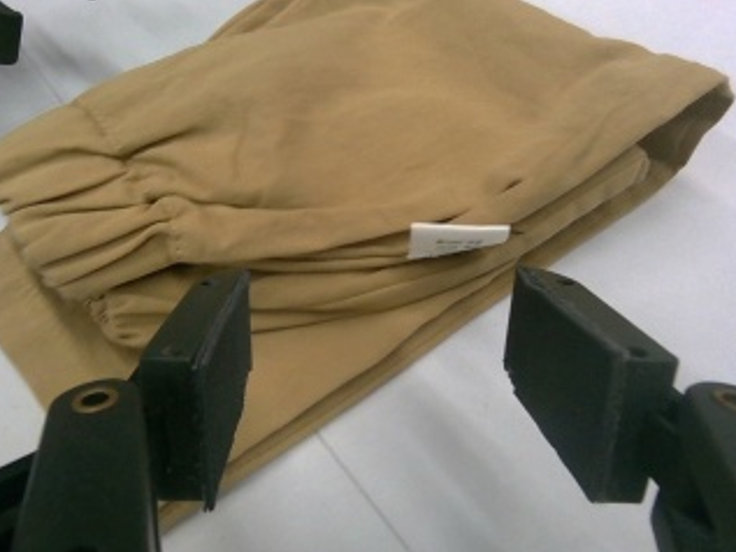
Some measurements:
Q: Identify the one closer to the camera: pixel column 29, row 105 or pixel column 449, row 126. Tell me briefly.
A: pixel column 449, row 126
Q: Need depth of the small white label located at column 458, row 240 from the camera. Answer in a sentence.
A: I'd estimate 0.15 meters.
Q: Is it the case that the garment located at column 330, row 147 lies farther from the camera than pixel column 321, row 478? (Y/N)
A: Y
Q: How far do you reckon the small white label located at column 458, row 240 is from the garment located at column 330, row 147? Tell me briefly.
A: About 0.06 meters, straight-line.
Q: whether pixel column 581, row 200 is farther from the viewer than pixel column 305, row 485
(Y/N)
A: Y
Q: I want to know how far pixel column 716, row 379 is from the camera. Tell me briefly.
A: Roughly 0.15 meters from the viewpoint.
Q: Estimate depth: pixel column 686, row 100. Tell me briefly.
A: About 0.16 meters from the camera.
